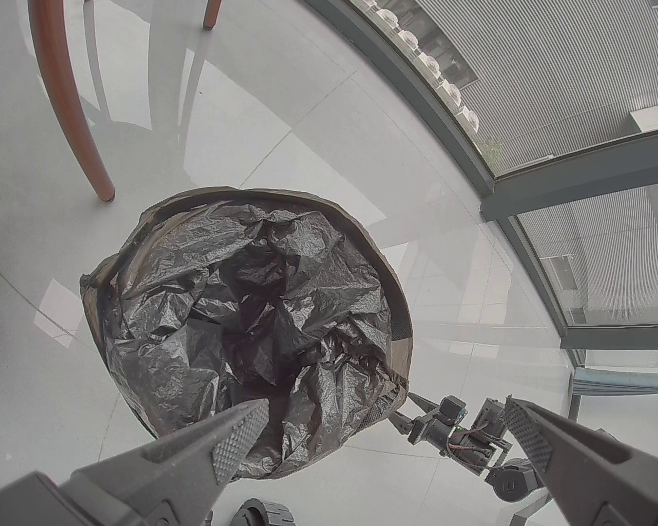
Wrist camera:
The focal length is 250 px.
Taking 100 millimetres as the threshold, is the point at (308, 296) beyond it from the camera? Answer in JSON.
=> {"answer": true}
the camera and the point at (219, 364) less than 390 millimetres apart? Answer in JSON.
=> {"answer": true}
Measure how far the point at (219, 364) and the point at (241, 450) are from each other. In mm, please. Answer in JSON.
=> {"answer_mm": 106}
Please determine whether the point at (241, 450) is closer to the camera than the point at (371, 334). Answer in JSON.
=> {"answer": true}
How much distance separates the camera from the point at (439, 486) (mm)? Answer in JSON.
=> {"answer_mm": 519}
